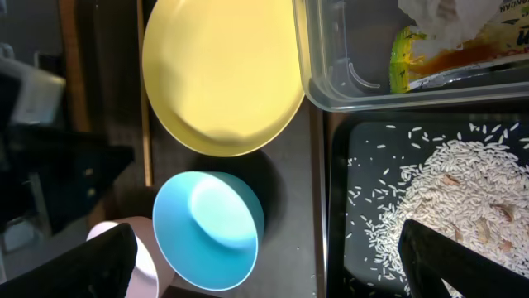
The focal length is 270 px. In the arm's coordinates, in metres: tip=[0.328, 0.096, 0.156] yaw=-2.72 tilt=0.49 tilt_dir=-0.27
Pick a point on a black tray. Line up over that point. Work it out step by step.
Black tray: pixel (350, 272)
Spot straight below the gripper: (330, 166)
Gap right in the image ≈ 0.020 m
Gap up in the image ≈ -0.103 m
Image right, in the arm's axes = (cos(yaw), sin(yaw)) = (cos(-2.72), sin(-2.72)) = (-0.912, -0.409)
Image up, in the arm's axes = (-sin(yaw), cos(yaw)) = (0.409, -0.912)
Move = gap right × image right + gap up × image up = 0.020 × (-0.912, -0.409) + (-0.103) × (0.409, -0.912) = (-0.060, 0.086) m
New position = tip + move = (0.328, 0.096) + (-0.060, 0.086) = (0.268, 0.182) m
Distance to move = √((-0.060)² + 0.086²) = 0.105 m
Lined up before moving (within 0.02 m)? 0.105 ≥ 0.02, so no
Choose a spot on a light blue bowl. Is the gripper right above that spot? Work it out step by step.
Light blue bowl: pixel (208, 218)
Spot straight below the gripper: (330, 166)
Gap right in the image ≈ -0.136 m
Gap up in the image ≈ -0.072 m
Image right, in the arm's axes = (cos(yaw), sin(yaw)) = (cos(-2.72), sin(-2.72)) = (-0.912, -0.409)
Image up, in the arm's axes = (-sin(yaw), cos(yaw)) = (0.409, -0.912)
Move = gap right × image right + gap up × image up = -0.136 × (-0.912, -0.409) + (-0.072) × (0.409, -0.912) = (0.095, 0.121) m
New position = tip + move = (0.328, 0.096) + (0.095, 0.121) = (0.423, 0.217) m
Distance to move = √(0.095² + 0.121²) = 0.154 m
Lined up (within 0.02 m)? 0.154 ≥ 0.02, so no
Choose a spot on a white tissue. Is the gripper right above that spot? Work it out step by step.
White tissue: pixel (450, 20)
Spot straight below the gripper: (330, 166)
Gap right in the image ≈ 0.075 m
Gap up in the image ≈ 0.103 m
Image right, in the arm's axes = (cos(yaw), sin(yaw)) = (cos(-2.72), sin(-2.72)) = (-0.912, -0.409)
Image up, in the arm's axes = (-sin(yaw), cos(yaw)) = (0.409, -0.912)
Move = gap right × image right + gap up × image up = 0.075 × (-0.912, -0.409) + 0.103 × (0.409, -0.912) = (-0.026, -0.125) m
New position = tip + move = (0.328, 0.096) + (-0.026, -0.125) = (0.302, -0.029) m
Distance to move = √((-0.026)² + (-0.125)²) = 0.128 m
Lined up (within 0.02 m)? 0.128 ≥ 0.02, so no
